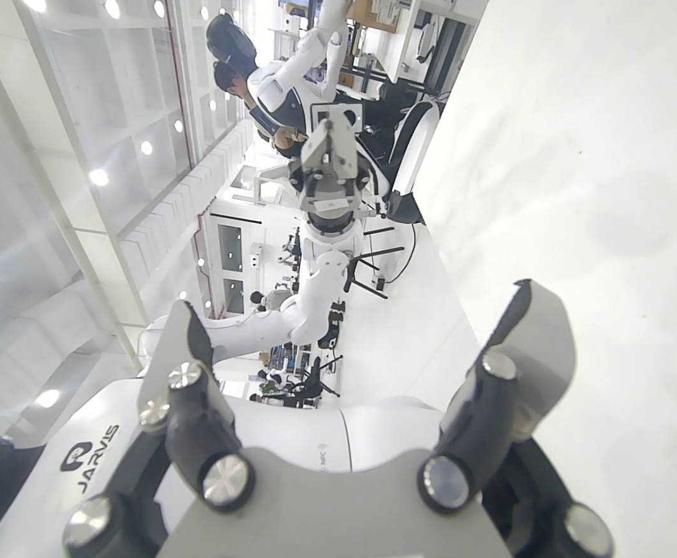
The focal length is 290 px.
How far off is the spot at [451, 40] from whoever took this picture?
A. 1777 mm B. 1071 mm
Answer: A. 1777 mm
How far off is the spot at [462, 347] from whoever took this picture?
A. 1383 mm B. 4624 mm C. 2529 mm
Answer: A. 1383 mm
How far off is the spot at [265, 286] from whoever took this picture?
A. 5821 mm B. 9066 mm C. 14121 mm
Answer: A. 5821 mm
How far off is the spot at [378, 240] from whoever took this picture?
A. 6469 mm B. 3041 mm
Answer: B. 3041 mm
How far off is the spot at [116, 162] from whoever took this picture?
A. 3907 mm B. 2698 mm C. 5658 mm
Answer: A. 3907 mm
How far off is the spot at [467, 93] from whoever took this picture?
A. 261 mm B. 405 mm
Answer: B. 405 mm
